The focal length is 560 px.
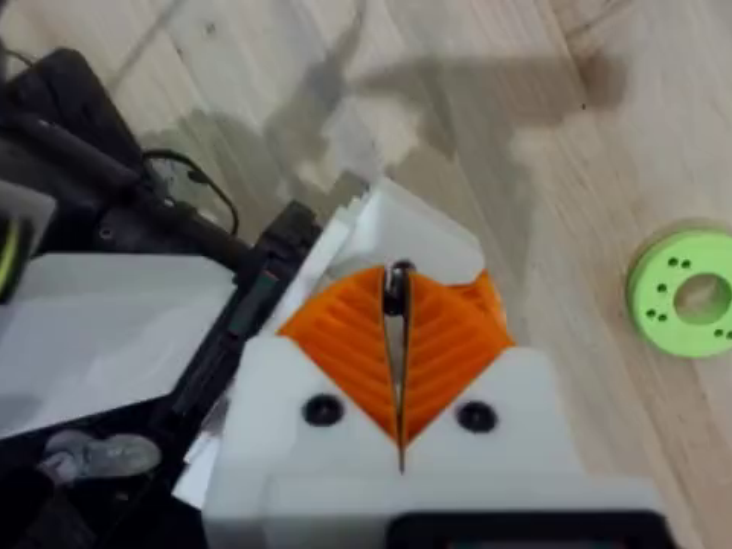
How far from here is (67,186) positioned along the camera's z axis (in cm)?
21.1

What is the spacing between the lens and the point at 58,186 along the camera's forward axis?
0.21 m

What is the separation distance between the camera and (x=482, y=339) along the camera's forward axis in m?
0.15

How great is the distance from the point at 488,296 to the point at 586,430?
261 mm

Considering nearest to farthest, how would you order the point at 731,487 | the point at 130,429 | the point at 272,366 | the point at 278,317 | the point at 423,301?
the point at 272,366 → the point at 423,301 → the point at 278,317 → the point at 130,429 → the point at 731,487

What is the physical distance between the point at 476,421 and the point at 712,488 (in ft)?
1.37

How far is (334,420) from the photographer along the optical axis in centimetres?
12.5

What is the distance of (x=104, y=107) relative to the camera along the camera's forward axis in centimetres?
38.7

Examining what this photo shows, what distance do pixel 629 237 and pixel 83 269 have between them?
0.34 m

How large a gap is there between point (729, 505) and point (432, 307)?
1.378 ft

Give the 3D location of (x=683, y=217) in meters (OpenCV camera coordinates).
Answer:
(0.217, -0.039, 0.370)

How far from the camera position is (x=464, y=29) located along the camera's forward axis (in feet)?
1.15

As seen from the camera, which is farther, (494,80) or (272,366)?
(494,80)

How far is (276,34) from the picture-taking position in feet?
1.20

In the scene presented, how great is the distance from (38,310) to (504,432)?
117 millimetres

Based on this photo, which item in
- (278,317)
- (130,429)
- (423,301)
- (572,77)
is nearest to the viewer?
(423,301)

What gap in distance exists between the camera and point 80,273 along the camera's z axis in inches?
6.21

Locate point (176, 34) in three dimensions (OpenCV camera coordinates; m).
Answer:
(-0.126, -0.160, 0.373)

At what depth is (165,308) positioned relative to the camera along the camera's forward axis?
18.3cm

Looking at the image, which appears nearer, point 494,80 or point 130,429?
point 130,429

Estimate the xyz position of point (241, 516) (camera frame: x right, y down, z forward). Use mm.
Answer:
(-23, 45, 105)

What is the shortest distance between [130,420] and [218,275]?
7.6 cm

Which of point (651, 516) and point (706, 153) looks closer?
point (651, 516)
